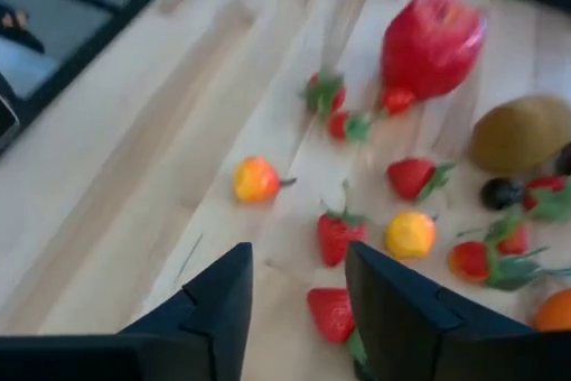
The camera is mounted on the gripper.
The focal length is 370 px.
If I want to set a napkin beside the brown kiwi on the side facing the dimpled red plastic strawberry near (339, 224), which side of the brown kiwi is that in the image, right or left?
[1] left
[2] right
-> 1
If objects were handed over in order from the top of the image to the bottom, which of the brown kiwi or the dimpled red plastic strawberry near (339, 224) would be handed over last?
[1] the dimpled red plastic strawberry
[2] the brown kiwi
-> 1
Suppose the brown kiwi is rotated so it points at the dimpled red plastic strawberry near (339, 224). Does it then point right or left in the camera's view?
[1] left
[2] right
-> 1
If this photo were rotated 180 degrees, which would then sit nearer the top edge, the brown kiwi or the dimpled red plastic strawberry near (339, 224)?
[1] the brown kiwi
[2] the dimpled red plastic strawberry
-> 2
